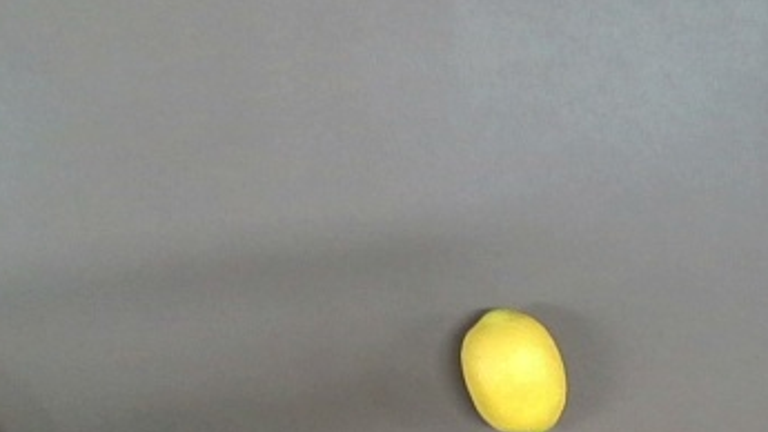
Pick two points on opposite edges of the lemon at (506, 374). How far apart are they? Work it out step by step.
Actual size ≈ 6.4 cm
Opposite edges: (464, 374), (564, 374)
Apparent size = 564 − 464 = 100 px
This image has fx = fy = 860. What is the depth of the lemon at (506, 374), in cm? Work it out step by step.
Depth = focal length × actual size / apparent size = 860 × 6.4 / 100 = 55.0 cm
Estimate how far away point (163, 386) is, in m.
0.602
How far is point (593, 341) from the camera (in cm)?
58.7
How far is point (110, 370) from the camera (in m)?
0.601
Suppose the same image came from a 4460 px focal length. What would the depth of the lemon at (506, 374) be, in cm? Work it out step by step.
Depth = focal length × actual size / apparent size = 4460 × 6.4 / 100 = 285.4 cm
